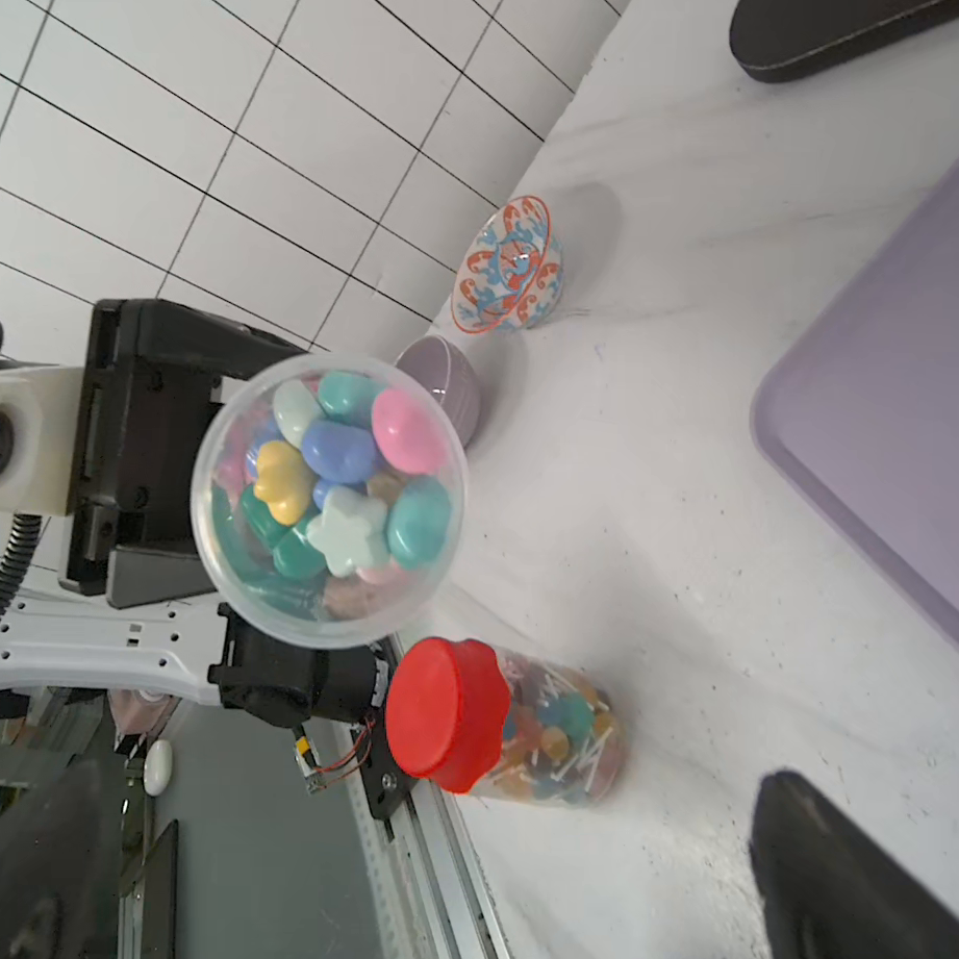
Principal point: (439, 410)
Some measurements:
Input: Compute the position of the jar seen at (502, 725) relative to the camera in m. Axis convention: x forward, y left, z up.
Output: (0.358, -0.041, -0.150)
